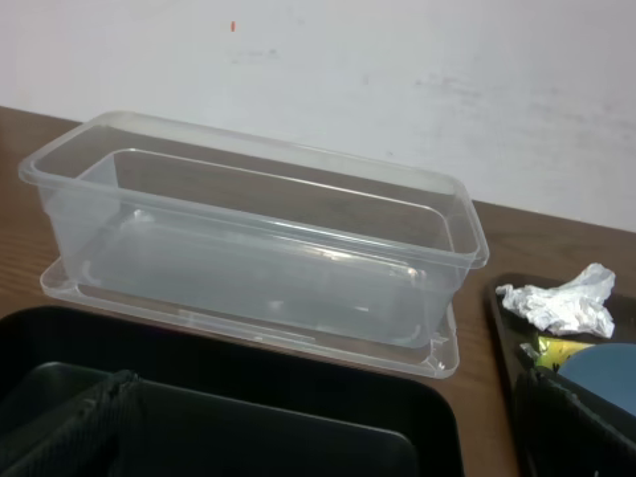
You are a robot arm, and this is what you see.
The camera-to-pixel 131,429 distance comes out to 3.5 inches.
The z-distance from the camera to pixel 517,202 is 24.0 inches.
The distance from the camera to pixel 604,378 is 11.9 inches.
